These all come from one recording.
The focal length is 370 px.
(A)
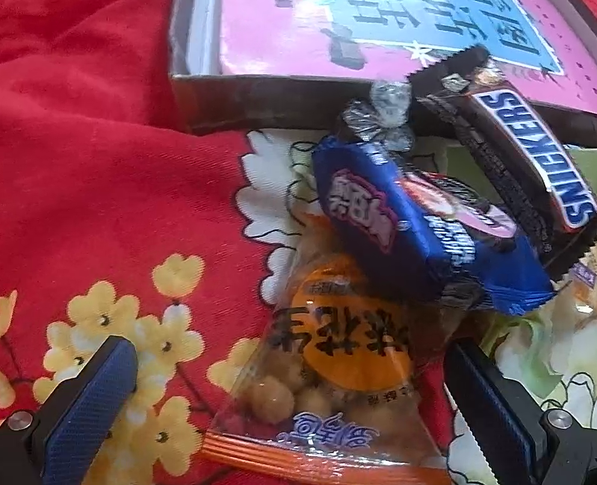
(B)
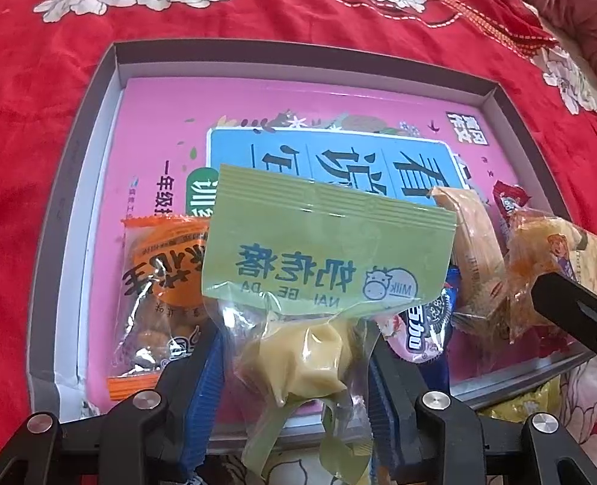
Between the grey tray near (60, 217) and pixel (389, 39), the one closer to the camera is the grey tray near (60, 217).
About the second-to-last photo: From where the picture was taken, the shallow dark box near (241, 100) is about 12cm away.
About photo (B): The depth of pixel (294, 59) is 23cm.
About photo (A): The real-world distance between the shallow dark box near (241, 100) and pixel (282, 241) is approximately 5cm.
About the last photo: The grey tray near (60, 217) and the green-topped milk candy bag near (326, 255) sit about 12cm from each other.
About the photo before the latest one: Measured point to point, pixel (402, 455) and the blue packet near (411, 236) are 7cm apart.
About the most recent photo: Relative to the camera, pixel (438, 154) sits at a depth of 24cm.
